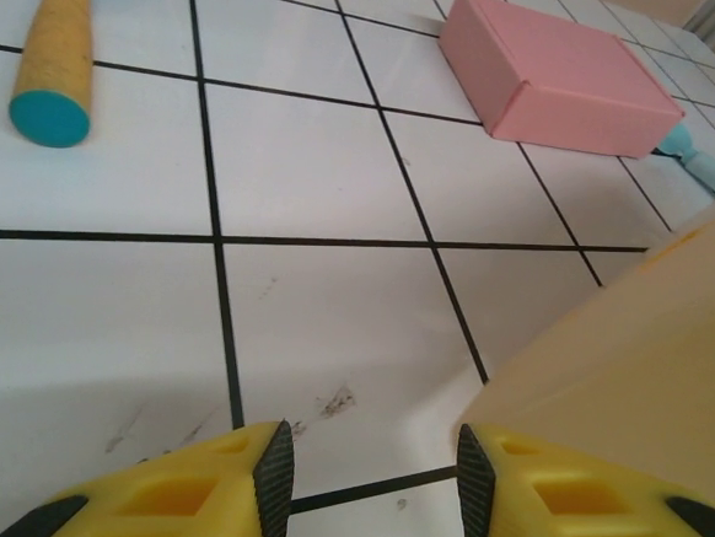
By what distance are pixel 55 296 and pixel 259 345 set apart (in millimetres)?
67

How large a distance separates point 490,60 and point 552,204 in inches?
3.89

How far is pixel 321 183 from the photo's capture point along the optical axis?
9.05 inches

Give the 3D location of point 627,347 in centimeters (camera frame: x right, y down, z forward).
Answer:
(5.5, 1.6, 9.7)

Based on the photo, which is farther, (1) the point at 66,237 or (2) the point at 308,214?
(2) the point at 308,214

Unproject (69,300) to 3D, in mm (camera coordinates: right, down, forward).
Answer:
(-93, 10, 158)

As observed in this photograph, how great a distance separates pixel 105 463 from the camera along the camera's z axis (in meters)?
0.135

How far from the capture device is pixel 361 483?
0.512 ft

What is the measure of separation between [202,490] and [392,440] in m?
0.106

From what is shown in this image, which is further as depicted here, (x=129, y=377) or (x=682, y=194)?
(x=682, y=194)

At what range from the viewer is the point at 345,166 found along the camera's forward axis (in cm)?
24.3

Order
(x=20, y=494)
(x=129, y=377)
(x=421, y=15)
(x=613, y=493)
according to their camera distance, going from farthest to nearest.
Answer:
(x=421, y=15) > (x=129, y=377) > (x=20, y=494) > (x=613, y=493)

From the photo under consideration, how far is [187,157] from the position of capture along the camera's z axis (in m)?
0.210

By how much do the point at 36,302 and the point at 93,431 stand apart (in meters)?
0.047

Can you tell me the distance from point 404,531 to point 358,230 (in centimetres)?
12.2

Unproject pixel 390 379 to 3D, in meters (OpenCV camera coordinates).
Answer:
(0.012, 0.041, 0.182)

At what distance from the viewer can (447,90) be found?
1.069 feet

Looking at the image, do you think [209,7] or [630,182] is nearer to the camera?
[209,7]

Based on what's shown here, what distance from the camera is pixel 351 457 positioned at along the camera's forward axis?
16.0 cm

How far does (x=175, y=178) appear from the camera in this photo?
20.1cm

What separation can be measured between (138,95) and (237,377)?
142 mm

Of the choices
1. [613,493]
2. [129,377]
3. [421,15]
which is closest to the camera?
[613,493]

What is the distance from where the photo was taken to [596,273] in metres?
0.266
